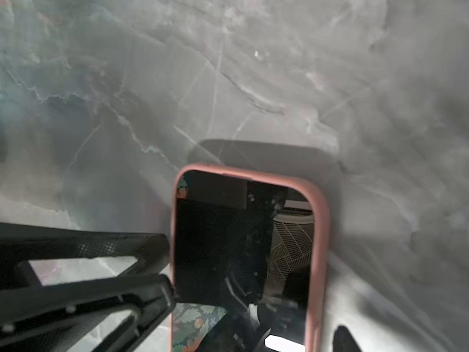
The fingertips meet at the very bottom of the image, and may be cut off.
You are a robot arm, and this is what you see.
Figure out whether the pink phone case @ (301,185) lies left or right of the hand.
Right

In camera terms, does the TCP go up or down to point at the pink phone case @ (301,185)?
Up

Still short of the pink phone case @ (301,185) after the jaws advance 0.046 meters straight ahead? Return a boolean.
False

